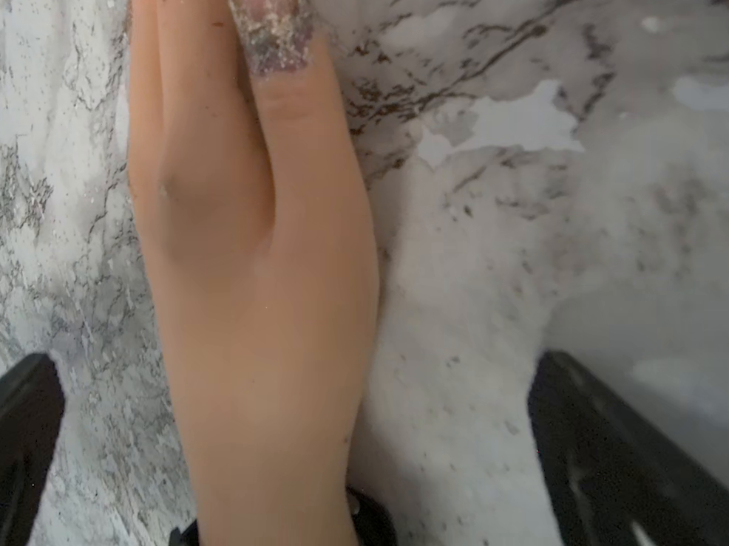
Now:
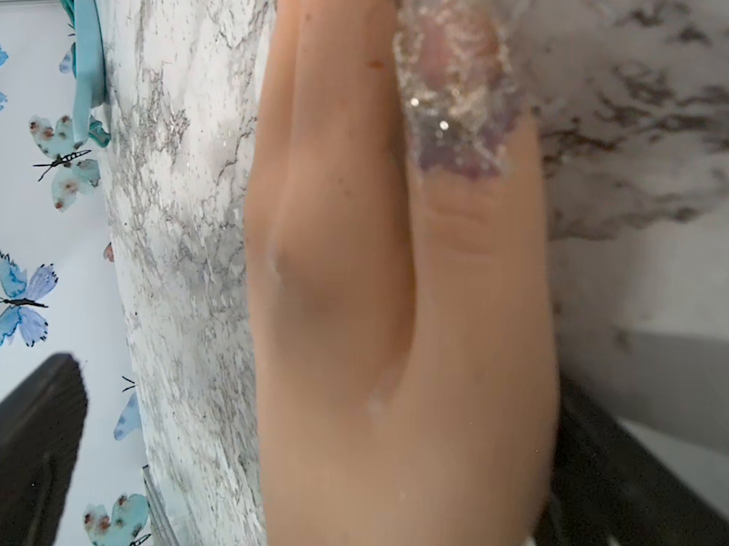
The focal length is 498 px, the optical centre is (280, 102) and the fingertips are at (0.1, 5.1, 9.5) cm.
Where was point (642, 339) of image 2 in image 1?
[394, 249]
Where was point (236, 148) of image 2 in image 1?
[105, 201]
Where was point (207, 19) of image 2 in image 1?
[63, 87]
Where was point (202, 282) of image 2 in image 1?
[80, 348]
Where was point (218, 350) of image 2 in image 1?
[105, 412]
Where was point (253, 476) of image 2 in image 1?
[155, 529]
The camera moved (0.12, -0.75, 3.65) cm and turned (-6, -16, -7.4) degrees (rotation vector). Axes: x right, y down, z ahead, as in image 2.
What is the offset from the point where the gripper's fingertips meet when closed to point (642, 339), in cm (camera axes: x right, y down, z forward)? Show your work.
In image 1: (394, 249)
Lens distortion: small
With the camera's turn undone = (394, 249) rotated by (6, 16, 7.4) degrees = (529, 230)
Parallax in x = 529 - 642 = -113 px
Pixels from centre = 529 - 280 = 249 px
Depth = (focal length · move right - pixels from centre · move ahead) / parallax = (498 · 0.12 - 249 · 3.65) / (-113) = (59.76 - 908.85) / (-113) = -849.09 / (-113) = 7.5 cm
Right of the camera ≈ 5.5 cm
Down from the camera ≈ 3.3 cm
Offset = (right, down, depth) - fingertips = (5.5, 3.3, 7.5) - (0.1, 5.1, 9.5) = (5.4, -1.8, -2.0) cm
Is that point where the fingertips would close? no
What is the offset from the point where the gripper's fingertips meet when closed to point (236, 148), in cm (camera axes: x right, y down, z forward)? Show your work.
In image 1: (105, 201)
Lens distortion: small, but non-square pixels can throw off triangulation
Depth by eye ≈ 22.4 cm
Right of the camera ≈ -2.0 cm
Down from the camera ≈ 1.9 cm
Offset = (right, down, depth) - fingertips = (-2.0, 1.9, 22.4) - (0.1, 5.1, 9.5) = (-2.1, -3.2, 12.9) cm
Is that point where the fingertips would close? no
